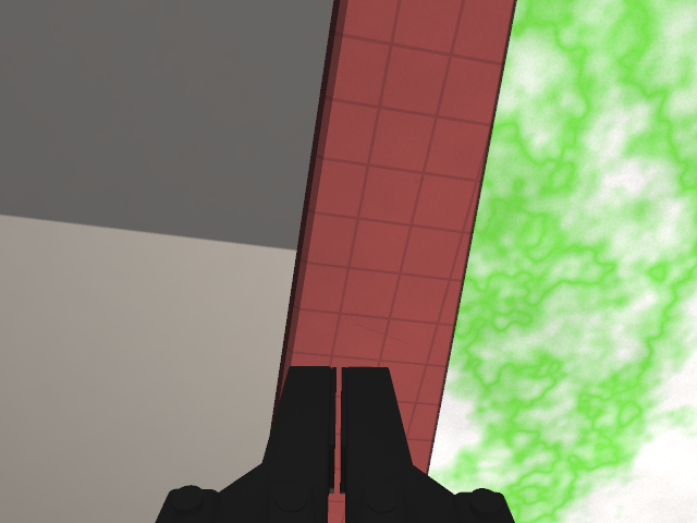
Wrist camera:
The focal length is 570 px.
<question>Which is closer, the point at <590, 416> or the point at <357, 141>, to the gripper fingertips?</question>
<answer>Nearer: the point at <357, 141></answer>
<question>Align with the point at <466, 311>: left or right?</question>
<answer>The point at <466, 311>? right.</answer>
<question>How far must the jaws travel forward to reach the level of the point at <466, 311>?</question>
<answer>Around 6.9 cm to go.</answer>
